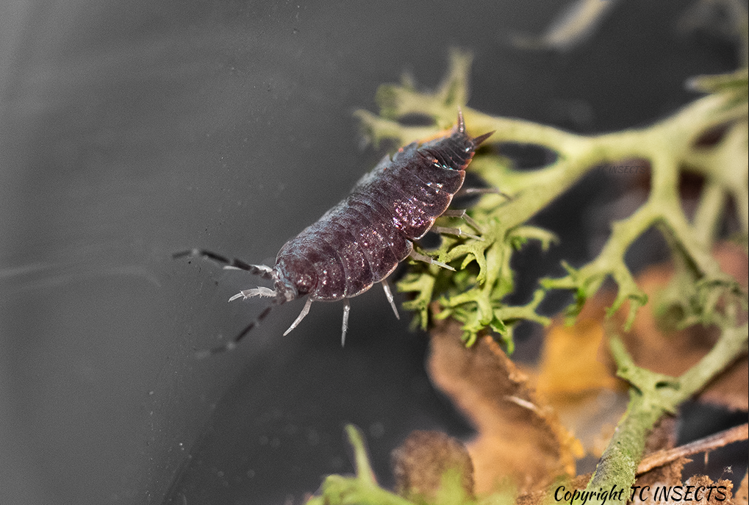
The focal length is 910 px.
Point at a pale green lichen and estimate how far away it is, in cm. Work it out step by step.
Location: (554, 181)
Edges: (410, 270), (746, 187)
Size in the image = sqrt((746 - 410)^2 + (270 - 187)^2) = 346 px
Actual size ≈ 1.8 cm
Depth = focal length * actual size / size in the image = 910 * 1.8 / 346 = 4.7 cm
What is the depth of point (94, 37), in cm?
4.3
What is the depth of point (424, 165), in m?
0.042
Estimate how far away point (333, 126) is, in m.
0.048
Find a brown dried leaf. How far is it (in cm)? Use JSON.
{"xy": [500, 414], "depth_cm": 4.4}
